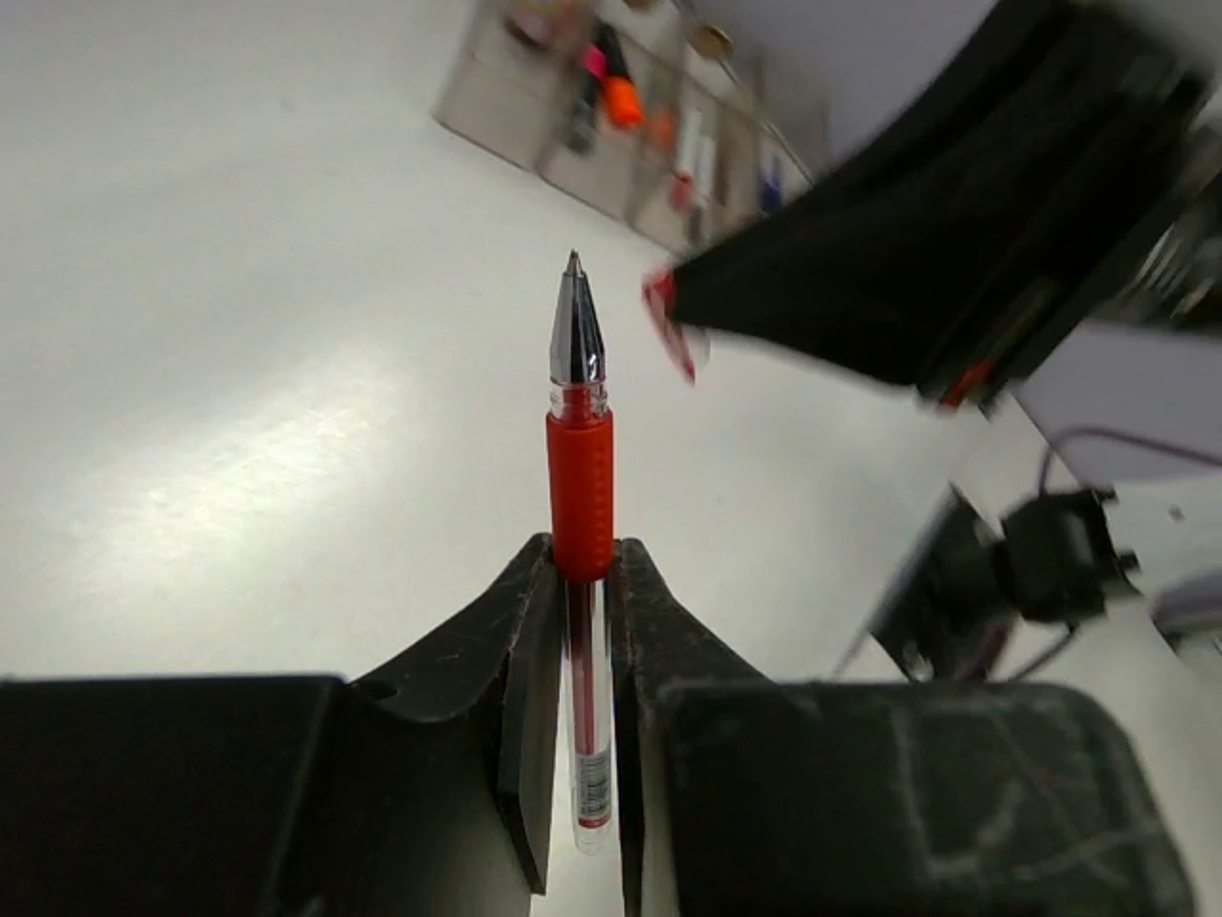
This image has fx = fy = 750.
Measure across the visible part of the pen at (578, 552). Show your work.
Real span: about 1.0 cm
Edge pixels: (554, 553), (613, 552)
Span in pixels = sqrt((613 - 554)^2 + (553 - 552)^2) = 59 px
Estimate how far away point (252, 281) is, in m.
0.397
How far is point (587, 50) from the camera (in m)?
0.596
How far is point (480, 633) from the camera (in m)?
0.094
